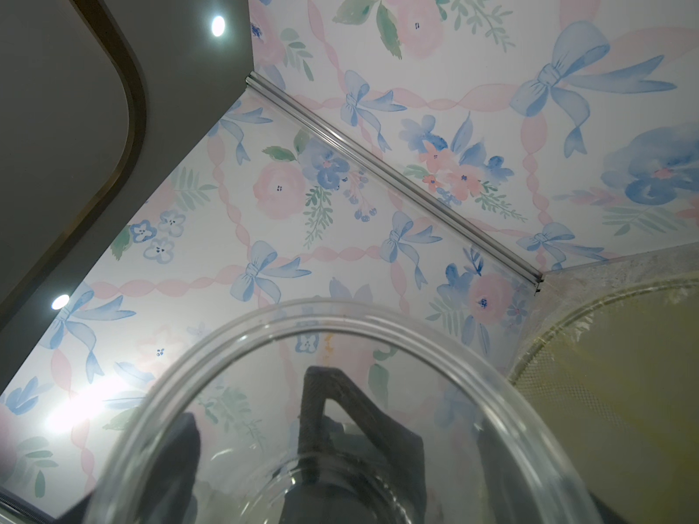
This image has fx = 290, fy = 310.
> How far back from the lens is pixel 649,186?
49.1 cm or so.
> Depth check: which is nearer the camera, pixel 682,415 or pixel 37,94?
That's pixel 682,415.
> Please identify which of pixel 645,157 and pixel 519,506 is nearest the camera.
Pixel 519,506 is nearer the lens.
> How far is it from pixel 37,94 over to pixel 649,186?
It's about 204.4 cm.
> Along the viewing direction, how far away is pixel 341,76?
Looks like 64.7 cm.
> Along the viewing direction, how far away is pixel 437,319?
78.9 cm, roughly.
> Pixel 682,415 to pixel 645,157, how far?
Roughly 38.3 cm in a straight line.
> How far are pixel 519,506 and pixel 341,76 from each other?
Around 72.3 cm.
